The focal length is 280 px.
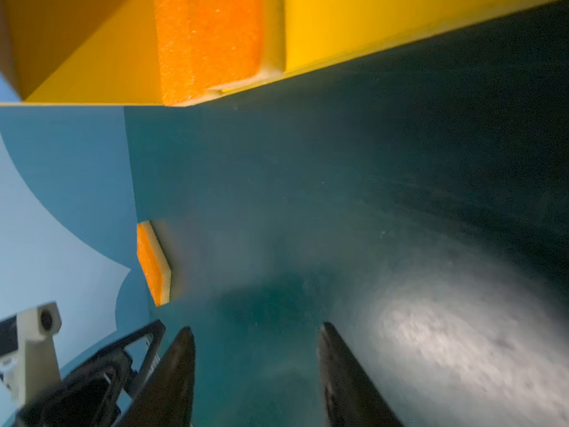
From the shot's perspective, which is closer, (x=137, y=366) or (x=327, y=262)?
(x=327, y=262)

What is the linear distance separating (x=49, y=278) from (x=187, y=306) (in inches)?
14.38

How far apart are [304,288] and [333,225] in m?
0.05

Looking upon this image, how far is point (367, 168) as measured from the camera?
0.438 feet

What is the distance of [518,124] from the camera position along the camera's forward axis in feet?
0.30

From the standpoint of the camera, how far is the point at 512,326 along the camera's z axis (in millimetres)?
108

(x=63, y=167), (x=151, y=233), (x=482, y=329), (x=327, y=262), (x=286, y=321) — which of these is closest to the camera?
(x=482, y=329)

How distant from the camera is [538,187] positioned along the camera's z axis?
0.307 ft

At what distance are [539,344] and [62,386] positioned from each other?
290 mm

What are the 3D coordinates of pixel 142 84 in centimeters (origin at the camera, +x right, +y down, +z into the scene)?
(-11.8, -10.0, 21.1)

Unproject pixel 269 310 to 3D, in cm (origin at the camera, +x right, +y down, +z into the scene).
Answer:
(-1.3, 6.7, 22.1)

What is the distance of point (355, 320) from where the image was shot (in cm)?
15.9

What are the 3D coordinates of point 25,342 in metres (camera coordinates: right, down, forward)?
(-0.239, 0.111, 0.243)

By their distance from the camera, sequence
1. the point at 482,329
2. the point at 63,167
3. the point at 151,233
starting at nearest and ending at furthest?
1. the point at 482,329
2. the point at 151,233
3. the point at 63,167

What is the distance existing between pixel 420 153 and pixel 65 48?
0.23 m

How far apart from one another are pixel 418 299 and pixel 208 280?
22.7 centimetres

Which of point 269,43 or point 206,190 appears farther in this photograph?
point 206,190

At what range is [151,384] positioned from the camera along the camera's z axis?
0.245 ft

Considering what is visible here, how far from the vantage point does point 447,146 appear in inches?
4.25

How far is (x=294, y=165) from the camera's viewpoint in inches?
6.64

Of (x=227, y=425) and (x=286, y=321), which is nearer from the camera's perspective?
(x=286, y=321)

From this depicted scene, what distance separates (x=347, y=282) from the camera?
15.8 centimetres

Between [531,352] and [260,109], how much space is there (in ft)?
0.53
